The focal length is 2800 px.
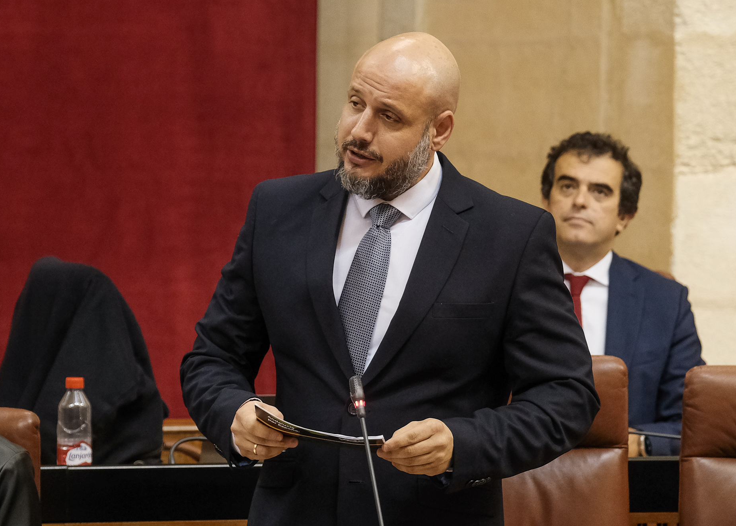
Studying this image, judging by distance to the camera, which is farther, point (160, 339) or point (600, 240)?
point (160, 339)

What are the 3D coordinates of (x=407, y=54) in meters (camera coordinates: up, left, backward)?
(0.30, -0.06, -4.04)

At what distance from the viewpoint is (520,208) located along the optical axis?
4.21m

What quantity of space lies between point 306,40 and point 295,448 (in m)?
6.77

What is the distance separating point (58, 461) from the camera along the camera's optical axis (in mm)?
6956

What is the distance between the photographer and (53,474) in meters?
5.91

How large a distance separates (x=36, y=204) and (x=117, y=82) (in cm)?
54

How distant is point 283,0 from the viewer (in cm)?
1073

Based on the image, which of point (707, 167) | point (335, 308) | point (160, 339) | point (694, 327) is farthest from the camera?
point (160, 339)

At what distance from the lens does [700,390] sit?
18.8 feet

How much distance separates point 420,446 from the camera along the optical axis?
11.9 ft

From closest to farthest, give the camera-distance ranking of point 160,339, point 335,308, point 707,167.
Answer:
point 335,308 → point 707,167 → point 160,339

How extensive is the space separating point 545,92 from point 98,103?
1710mm

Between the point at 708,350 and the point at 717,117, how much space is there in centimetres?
75

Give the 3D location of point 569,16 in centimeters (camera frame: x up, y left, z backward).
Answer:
(85, -69, -963)

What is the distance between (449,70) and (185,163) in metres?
6.46

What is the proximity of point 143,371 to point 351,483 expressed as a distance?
3.58m

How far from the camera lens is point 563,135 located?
9.68m

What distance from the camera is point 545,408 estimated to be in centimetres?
399

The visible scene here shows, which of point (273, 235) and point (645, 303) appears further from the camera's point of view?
point (645, 303)

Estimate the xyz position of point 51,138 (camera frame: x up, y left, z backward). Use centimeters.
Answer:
(46, 116, -1030)

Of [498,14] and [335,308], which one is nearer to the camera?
[335,308]

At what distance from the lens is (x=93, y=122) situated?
10353 millimetres
